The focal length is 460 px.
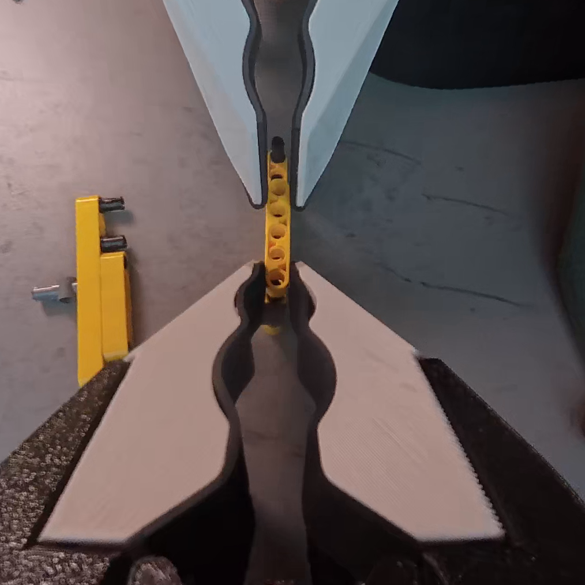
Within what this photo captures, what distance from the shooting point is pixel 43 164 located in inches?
7.18

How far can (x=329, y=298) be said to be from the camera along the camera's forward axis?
0.118 meters

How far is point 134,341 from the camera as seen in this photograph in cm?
15.8

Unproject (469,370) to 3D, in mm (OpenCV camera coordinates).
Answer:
(61, 28, 160)

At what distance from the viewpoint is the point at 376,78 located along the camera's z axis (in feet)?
0.675

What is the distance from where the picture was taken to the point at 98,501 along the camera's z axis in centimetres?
6.6

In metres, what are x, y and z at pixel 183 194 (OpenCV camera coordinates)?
(-0.042, -0.037, 0.181)

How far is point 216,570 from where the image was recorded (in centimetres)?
13.2

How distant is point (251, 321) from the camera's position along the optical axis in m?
0.109

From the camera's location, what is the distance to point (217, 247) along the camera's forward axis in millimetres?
173

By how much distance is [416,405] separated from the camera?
8.5 cm
